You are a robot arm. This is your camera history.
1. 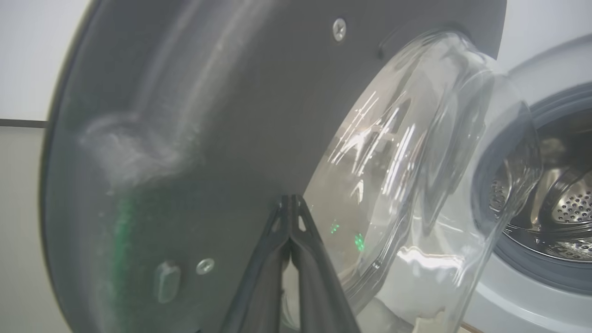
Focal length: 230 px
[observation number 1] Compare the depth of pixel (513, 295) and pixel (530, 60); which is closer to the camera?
Pixel (530, 60)
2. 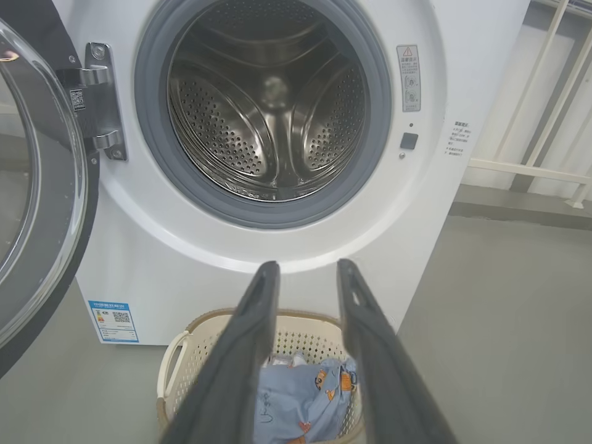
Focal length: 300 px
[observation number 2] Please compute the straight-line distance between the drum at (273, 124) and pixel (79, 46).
9.3 inches
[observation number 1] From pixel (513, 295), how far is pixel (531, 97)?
13.7 inches
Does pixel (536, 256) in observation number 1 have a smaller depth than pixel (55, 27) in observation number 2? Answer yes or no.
No
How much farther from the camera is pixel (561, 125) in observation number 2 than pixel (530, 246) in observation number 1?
32.3 inches
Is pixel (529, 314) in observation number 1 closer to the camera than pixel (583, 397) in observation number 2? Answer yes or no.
Yes
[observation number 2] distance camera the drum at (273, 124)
17.5 inches
